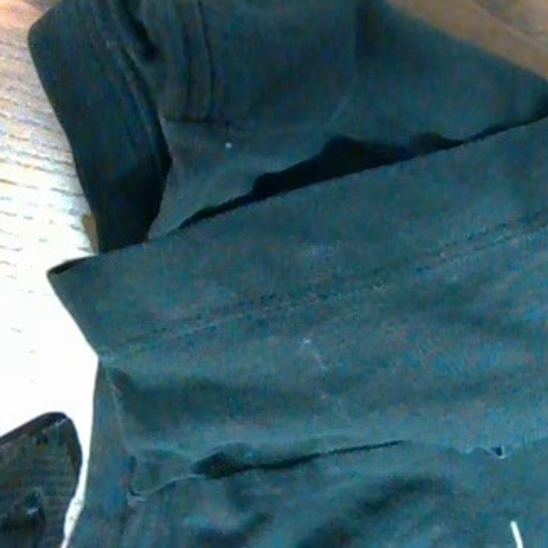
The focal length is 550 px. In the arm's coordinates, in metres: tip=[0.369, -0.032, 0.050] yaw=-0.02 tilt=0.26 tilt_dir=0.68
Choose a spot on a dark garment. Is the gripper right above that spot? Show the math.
Dark garment: pixel (431, 261)
Going straight down, the gripper lands at: (300, 337)
Offset right in the image ~ 0.034 m
Offset up in the image ~ 0.017 m
Image right, in the arm's axes = (cos(yaw), sin(yaw)) = (cos(-0.02), sin(-0.02)) = (1.000, -0.020)
Image up, in the arm's axes = (-sin(yaw), cos(yaw)) = (0.020, 1.000)
Move = offset right * image right + offset up * image up = 0.034 * (1.000, -0.020) + 0.017 * (0.020, 1.000) = (0.034, 0.016) m
Goal = tip + move = (0.369, -0.032) + (0.034, 0.016) = (0.403, -0.016) m
Length of the move = sqrt(0.034**2 + 0.016**2) = 0.038 m
Lined up (within 0.02 m)? 0.038 >= 0.02, so no
